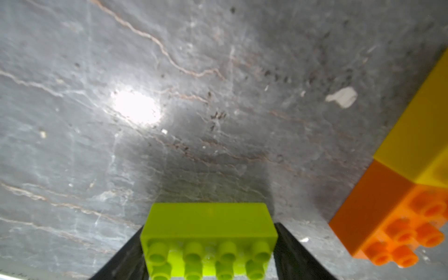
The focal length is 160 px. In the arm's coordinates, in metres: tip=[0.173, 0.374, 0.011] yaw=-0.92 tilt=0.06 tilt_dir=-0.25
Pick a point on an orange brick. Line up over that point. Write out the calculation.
Orange brick: at (391, 216)
Where the gripper would land: (217, 229)
Error right in the image: about 0.080 m
Error up in the image: about 0.026 m
Image right, in the arm's axes = (cos(yaw), sin(yaw)) = (cos(-0.92), sin(-0.92)) = (0.606, -0.796)
Image up, in the arm's axes = (-sin(yaw), cos(yaw)) = (0.796, 0.606)
Move = error right * image right + error up * image up = 0.080 * (0.606, -0.796) + 0.026 * (0.796, 0.606) = (0.069, -0.048) m
New position = tip + move = (0.173, 0.374) + (0.069, -0.048) = (0.242, 0.326) m
Length of the move = sqrt(0.069^2 + (-0.048)^2) = 0.084 m
Already lined up (within 0.02 m)? 0.084 >= 0.02, so no
